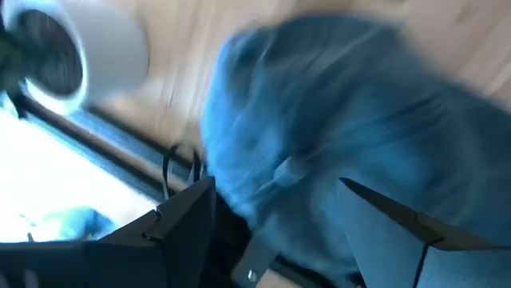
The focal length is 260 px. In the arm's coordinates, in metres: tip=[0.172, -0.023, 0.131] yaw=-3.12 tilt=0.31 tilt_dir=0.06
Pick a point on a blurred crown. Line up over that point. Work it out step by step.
Blurred crown: pixel (335, 120)
Where the gripper would land: (312, 126)
Offset right in the image ~ 0.017 m
Offset up in the image ~ 0.005 m
Image right, in the arm's axes = (cos(yaw), sin(yaw)) = (cos(-3.12), sin(-3.12)) = (-1.000, -0.022)
Image up, in the arm's axes = (-sin(yaw), cos(yaw)) = (0.022, -1.000)
Move = offset right * image right + offset up * image up = 0.017 * (-1.000, -0.022) + 0.005 * (0.022, -1.000) = (-0.017, -0.005) m
Goal = tip + move = (0.172, -0.023) + (-0.017, -0.005) = (0.155, -0.028) m
Length of the move = sqrt((-0.017)**2 + (-0.005)**2) = 0.018 m
Lined up already (within 0.02 m)? 0.018 < 0.02, so yes
